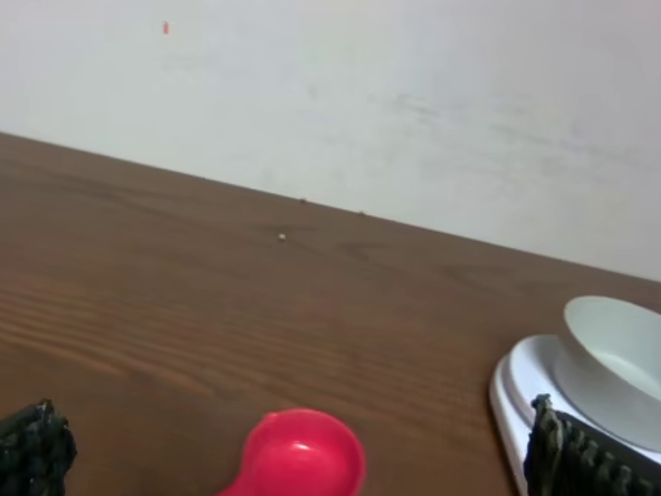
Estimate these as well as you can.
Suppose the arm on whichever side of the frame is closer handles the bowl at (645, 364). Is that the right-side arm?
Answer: yes
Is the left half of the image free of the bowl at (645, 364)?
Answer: yes
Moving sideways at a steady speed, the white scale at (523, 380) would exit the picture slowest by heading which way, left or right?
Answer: left
